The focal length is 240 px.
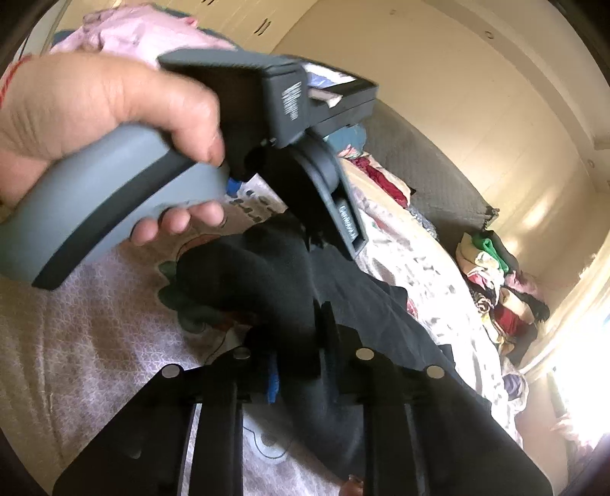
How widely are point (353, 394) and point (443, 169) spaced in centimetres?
208.7

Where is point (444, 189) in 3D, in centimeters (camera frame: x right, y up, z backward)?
(117.5, 50.4, -164.0)

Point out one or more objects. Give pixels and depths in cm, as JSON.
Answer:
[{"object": "black garment", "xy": [244, 267], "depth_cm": 11.4}, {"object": "cream wardrobe wall", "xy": [419, 76], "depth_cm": 154.7}]

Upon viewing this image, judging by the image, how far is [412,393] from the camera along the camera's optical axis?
61 mm

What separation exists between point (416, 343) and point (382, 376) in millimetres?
181

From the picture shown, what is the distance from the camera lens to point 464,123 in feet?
5.036

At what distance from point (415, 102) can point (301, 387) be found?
235.5 centimetres

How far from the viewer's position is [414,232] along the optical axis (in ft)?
3.526

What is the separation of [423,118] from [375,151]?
2.140 ft

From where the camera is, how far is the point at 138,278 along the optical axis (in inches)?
4.32

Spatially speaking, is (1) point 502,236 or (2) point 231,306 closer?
(2) point 231,306

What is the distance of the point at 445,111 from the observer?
5.167 ft

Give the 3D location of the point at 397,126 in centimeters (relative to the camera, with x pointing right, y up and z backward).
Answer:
(79.8, 105.3, -167.1)

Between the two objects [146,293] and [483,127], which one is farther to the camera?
[483,127]

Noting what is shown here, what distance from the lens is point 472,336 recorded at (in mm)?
457

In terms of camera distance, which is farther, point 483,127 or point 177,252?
point 483,127

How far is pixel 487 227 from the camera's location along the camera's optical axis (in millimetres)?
1629

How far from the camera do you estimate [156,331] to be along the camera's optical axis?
98 millimetres
